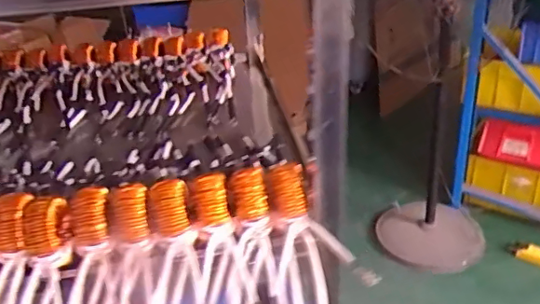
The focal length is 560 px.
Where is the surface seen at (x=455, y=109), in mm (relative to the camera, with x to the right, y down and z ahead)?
(764, -174, 2287)

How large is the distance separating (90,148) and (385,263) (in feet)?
4.199

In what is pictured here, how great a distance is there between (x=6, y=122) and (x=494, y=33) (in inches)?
64.91

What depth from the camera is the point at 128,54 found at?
1274 mm

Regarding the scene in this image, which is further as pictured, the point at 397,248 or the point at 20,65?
the point at 397,248

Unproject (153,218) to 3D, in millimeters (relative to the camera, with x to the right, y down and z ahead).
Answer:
(-150, 86, 715)

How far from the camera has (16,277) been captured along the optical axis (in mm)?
697

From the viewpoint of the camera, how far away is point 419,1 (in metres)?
1.797

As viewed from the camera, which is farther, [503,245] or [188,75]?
[503,245]

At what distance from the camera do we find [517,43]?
2.047 metres

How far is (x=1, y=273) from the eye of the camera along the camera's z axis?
696 mm

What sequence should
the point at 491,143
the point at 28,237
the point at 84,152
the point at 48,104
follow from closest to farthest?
the point at 28,237, the point at 84,152, the point at 48,104, the point at 491,143

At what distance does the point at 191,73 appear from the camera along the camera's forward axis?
124.1cm

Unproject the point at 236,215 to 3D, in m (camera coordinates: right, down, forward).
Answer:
(-0.045, 0.084, 0.733)

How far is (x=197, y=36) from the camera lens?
1289mm

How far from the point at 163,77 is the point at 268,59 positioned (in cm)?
31.9

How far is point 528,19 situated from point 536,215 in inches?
30.31

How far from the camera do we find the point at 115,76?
124.2cm

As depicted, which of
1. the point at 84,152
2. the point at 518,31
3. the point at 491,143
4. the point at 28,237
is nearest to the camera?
the point at 28,237

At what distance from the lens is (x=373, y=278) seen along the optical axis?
60.6 centimetres

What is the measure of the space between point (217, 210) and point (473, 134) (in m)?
1.760

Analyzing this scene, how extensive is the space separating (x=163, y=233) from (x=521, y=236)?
1.853 meters

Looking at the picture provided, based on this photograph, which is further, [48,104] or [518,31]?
[518,31]
